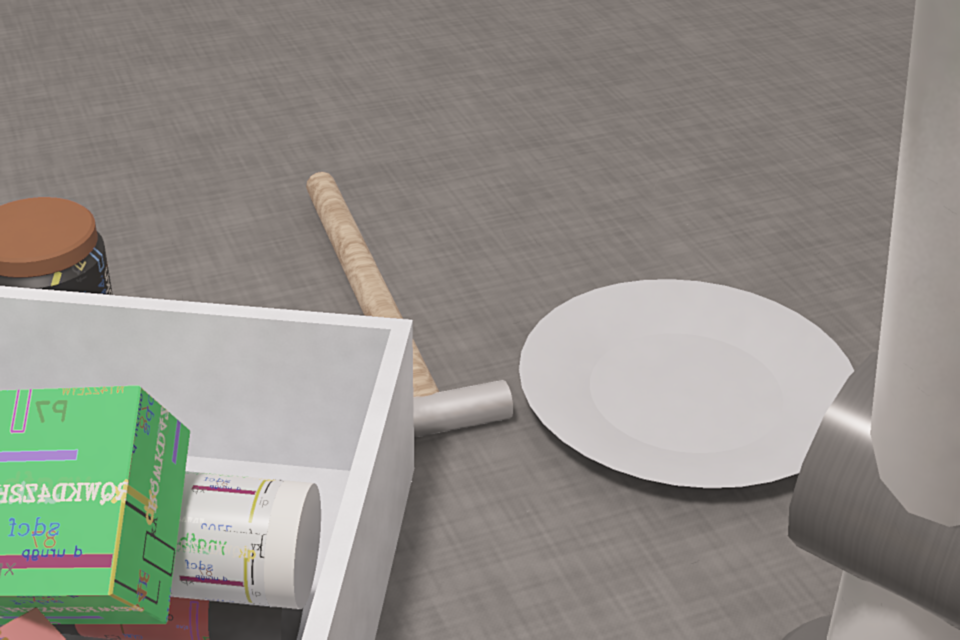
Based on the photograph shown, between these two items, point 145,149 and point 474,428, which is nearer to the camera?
point 474,428

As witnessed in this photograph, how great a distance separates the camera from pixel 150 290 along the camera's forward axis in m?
1.071

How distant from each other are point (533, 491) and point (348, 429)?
4.96 inches

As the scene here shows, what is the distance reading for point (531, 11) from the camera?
153.0 cm

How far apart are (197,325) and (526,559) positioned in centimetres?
24.7

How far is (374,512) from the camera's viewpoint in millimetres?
748

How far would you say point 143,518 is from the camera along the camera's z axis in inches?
25.17

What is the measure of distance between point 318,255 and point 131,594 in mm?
524

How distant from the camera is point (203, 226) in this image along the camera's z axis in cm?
114.9

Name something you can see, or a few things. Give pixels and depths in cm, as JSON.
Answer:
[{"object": "hammer", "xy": [381, 302], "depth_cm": 101.9}]

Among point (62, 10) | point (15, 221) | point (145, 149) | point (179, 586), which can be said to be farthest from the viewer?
point (62, 10)

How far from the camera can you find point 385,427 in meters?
0.763

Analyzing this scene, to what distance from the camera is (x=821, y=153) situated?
1.273 meters

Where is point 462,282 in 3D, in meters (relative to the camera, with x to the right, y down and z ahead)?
(-0.014, -0.030, 1.088)

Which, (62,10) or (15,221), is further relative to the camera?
(62,10)

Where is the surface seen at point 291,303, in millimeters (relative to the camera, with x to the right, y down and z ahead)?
(-145, -13, 1060)

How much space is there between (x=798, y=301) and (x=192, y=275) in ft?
1.561

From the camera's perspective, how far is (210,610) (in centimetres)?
74.0
